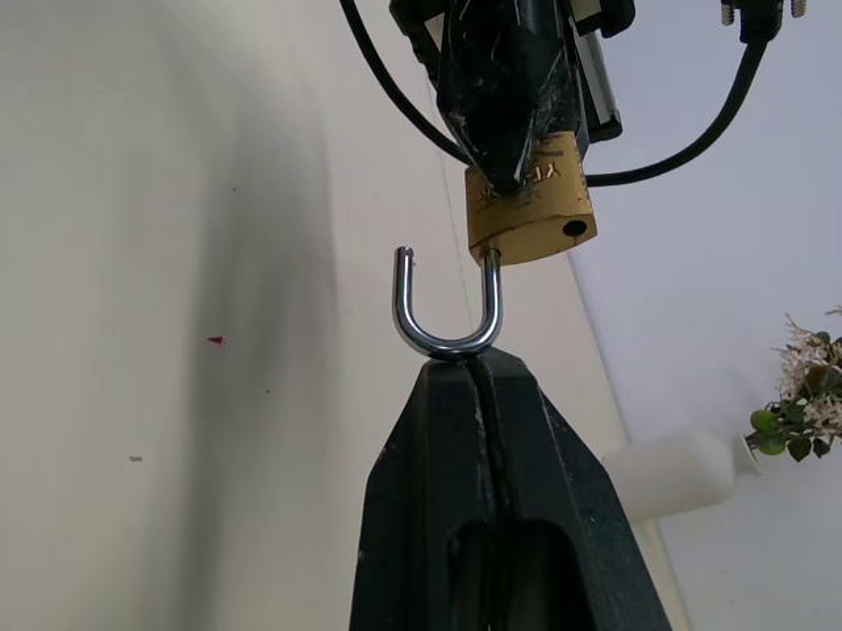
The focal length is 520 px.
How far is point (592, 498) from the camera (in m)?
0.064
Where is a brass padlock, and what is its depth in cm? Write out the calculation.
Position in the image: (545, 220)
Edge pixels: (467, 216), (586, 187)
Apparent span = sqrt((586 - 467)**2 + (216 - 187)**2) = 122 px
True span ~ 2.4 cm
Distance from the camera = focal length * true span / apparent span = 520 * 2.4 / 122 = 10.2 cm
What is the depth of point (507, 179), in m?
0.099
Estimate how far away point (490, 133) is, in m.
0.101
